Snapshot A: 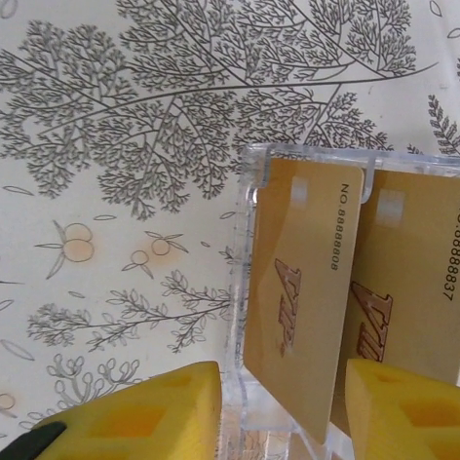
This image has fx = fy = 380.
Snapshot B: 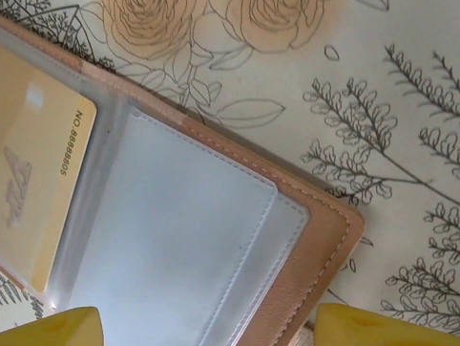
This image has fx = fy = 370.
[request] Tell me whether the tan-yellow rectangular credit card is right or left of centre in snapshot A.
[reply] right
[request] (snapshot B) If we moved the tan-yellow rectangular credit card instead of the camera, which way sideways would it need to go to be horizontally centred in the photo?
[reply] right
